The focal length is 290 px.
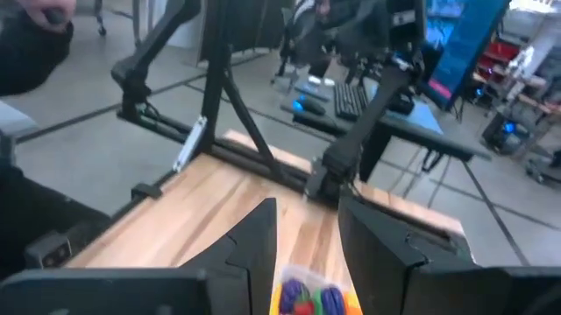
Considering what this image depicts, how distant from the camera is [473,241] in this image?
241.4cm

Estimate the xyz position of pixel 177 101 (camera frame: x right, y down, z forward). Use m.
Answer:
(-1.091, -0.597, 2.965)

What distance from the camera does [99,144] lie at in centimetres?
201.9

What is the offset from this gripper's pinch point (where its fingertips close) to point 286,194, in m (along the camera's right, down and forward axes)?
(0.000, 0.074, 0.631)

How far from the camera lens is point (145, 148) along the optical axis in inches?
84.04

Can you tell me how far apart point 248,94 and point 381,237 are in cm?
371.7

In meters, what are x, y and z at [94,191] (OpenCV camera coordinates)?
(-1.100, 0.188, 1.654)

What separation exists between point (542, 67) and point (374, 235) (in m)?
6.309

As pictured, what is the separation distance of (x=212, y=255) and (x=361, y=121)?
2.185ft

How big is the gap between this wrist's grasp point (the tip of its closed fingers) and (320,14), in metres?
0.322

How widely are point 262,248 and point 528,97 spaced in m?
6.322

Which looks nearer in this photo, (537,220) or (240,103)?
(240,103)

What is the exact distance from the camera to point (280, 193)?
737 millimetres

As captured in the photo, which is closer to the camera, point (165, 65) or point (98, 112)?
point (98, 112)

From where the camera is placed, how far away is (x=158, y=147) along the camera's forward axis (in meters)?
2.188

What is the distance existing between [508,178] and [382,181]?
239.3 cm

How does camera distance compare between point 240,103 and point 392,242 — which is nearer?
point 392,242

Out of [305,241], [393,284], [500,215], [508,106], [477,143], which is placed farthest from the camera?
[508,106]

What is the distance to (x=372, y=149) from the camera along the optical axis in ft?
3.608

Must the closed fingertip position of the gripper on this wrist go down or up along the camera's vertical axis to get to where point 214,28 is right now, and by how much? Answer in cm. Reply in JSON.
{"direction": "up", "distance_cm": 30.7}

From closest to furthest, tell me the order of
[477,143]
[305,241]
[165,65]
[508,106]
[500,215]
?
1. [305,241]
2. [477,143]
3. [500,215]
4. [165,65]
5. [508,106]

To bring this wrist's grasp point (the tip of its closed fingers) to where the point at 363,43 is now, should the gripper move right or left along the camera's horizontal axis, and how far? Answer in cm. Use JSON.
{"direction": "right", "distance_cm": 8.1}

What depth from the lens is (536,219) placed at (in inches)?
119.90

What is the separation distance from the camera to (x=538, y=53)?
14.813ft

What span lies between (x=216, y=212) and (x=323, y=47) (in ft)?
1.358

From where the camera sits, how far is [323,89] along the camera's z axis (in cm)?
137.5

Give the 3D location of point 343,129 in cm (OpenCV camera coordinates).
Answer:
(22.7, -10.8, 105.7)
